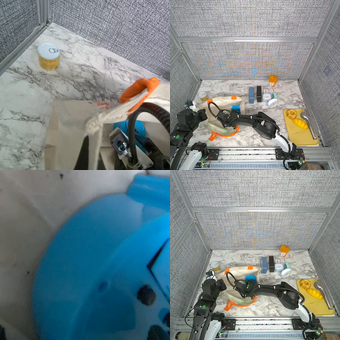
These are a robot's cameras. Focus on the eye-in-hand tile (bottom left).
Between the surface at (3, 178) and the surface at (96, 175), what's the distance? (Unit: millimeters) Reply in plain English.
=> Measured point to point, the surface at (3, 178) and the surface at (96, 175) are 43 mm apart.
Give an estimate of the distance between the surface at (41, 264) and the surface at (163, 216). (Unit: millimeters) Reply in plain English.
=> A string stretched from the surface at (41, 264) to the surface at (163, 216) would measure 57 mm.
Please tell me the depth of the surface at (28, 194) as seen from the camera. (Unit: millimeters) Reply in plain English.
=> From the viewpoint of this photo, the surface at (28, 194) is 89 mm away.
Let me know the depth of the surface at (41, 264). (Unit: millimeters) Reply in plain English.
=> The surface at (41, 264) sits 101 mm from the camera.
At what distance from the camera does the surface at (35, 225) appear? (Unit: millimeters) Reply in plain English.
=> The camera sees the surface at (35, 225) at a depth of 96 mm.
